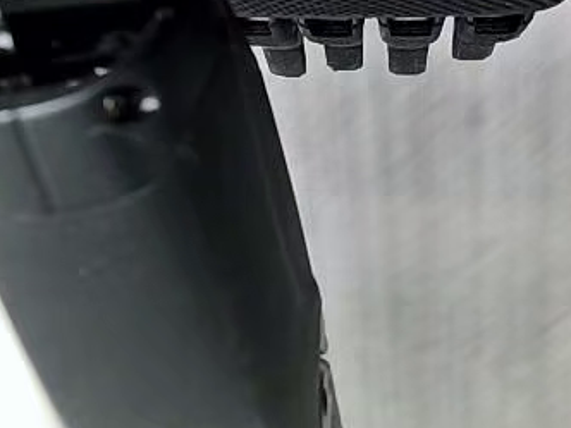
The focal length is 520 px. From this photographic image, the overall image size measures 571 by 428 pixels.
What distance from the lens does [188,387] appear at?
0.211 ft

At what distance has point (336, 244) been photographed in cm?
76.7

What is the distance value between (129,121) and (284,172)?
0.097ft

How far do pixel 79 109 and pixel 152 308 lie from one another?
2.2cm

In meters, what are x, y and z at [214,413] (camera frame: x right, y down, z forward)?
(-0.008, 0.024, 0.066)

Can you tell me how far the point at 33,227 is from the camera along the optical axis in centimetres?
5.2

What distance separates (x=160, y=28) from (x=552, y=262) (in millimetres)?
677

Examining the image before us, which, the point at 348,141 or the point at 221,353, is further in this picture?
the point at 348,141

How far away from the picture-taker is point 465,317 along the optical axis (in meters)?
0.71

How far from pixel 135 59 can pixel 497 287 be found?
2.301 ft

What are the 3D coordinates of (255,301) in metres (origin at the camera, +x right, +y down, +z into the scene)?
(-0.004, 0.011, 0.067)

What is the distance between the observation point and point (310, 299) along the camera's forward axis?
79 mm

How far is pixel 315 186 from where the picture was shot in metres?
0.75

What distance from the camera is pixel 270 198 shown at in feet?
0.23

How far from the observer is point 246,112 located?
64 mm

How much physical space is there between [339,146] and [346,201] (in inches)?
3.18

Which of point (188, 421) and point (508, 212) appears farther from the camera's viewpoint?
point (508, 212)

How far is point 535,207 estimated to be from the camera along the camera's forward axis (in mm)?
613

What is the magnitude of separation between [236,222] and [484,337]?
72.8 centimetres

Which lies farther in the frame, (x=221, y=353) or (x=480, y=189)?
(x=480, y=189)

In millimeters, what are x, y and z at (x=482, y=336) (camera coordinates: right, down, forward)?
(276, 173, 710)
